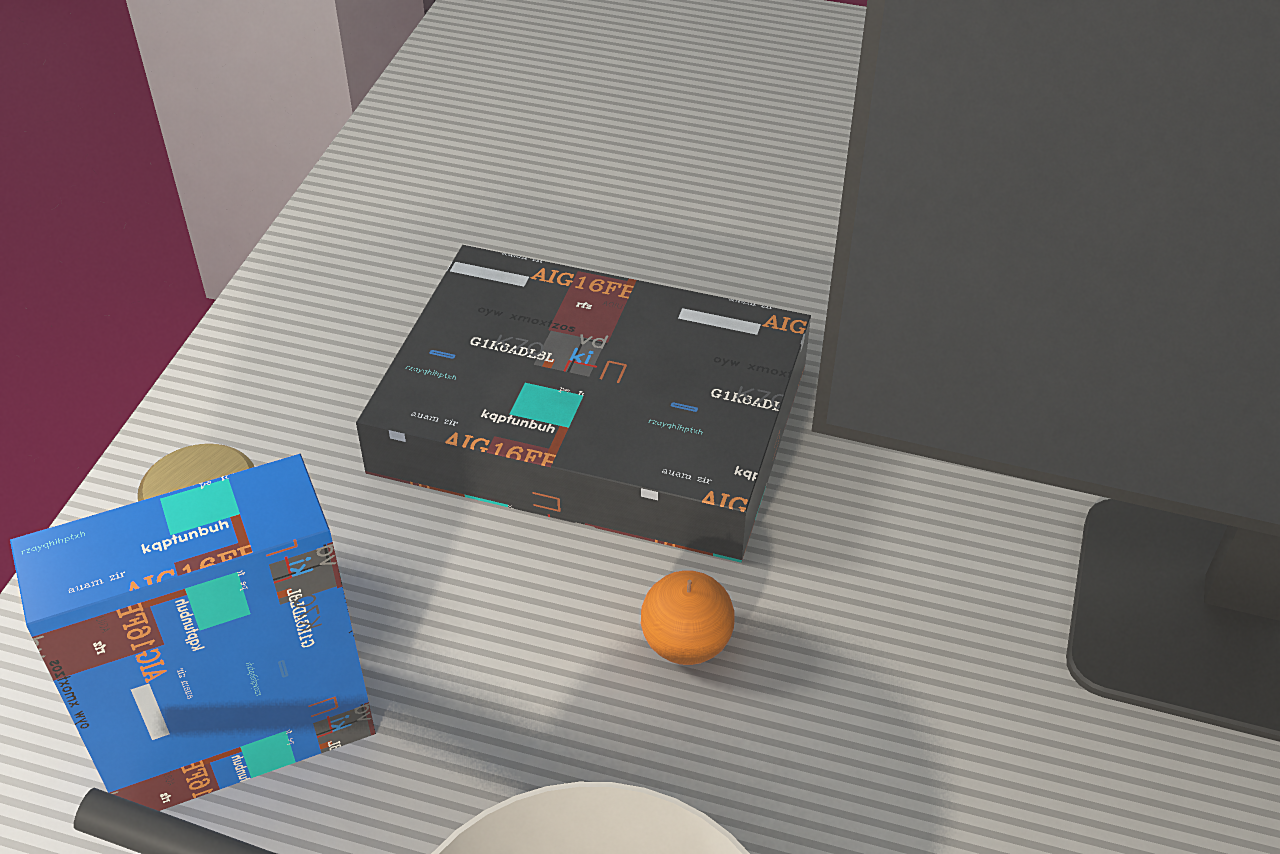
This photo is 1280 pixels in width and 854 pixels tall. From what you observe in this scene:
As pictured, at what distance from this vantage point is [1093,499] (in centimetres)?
107.9

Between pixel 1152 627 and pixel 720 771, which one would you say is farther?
pixel 1152 627

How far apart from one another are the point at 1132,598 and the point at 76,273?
1872mm

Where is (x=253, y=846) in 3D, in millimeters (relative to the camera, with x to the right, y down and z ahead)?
(-194, 211, 751)

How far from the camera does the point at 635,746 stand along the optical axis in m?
0.936

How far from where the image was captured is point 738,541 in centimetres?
102.0

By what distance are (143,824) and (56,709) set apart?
0.798 ft

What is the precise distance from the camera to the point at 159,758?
867mm

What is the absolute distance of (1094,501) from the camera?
1077 millimetres

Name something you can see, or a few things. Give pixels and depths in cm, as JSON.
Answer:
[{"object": "box", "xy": [590, 400], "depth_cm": 106.7}]

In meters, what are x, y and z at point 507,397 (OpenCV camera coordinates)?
(-0.095, -0.021, 1.068)

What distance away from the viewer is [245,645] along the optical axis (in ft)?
2.724

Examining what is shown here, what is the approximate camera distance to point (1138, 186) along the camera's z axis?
0.785 metres

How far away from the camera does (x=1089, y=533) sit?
3.425 feet

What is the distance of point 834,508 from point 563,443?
0.201 metres

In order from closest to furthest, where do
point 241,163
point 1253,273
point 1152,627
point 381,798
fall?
point 1253,273
point 381,798
point 1152,627
point 241,163

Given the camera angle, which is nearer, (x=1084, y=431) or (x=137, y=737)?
(x=137, y=737)

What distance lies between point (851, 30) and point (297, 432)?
0.730 meters
